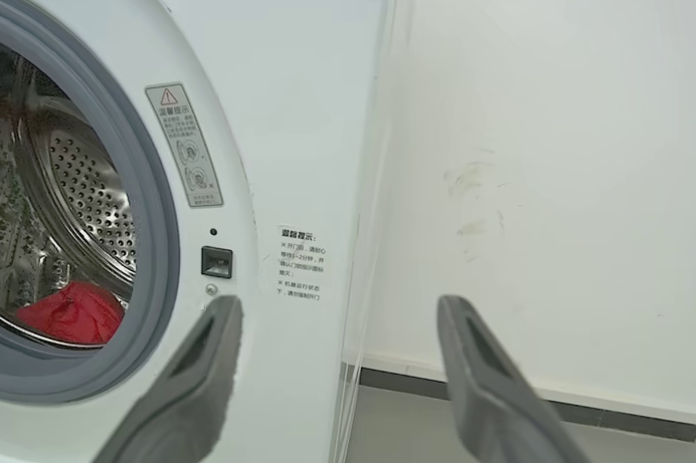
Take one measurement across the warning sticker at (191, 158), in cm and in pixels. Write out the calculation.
Physical size ≈ 8.3 cm
Edges: (163, 85), (210, 206)
Size in the image = sqrt((210 - 163)^2 + (206 - 85)^2) = 130 px
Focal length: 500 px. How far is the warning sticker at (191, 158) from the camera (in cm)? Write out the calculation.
Depth = focal length * physical size / size in the image = 500 * 8.3 / 130 = 31.9 cm
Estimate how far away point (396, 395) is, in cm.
105.2
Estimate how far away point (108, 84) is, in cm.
32.3
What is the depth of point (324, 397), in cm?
36.4
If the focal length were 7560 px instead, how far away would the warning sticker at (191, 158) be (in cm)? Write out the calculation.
Depth = focal length * physical size / size in the image = 7560 * 8.3 / 130 = 482.7 cm
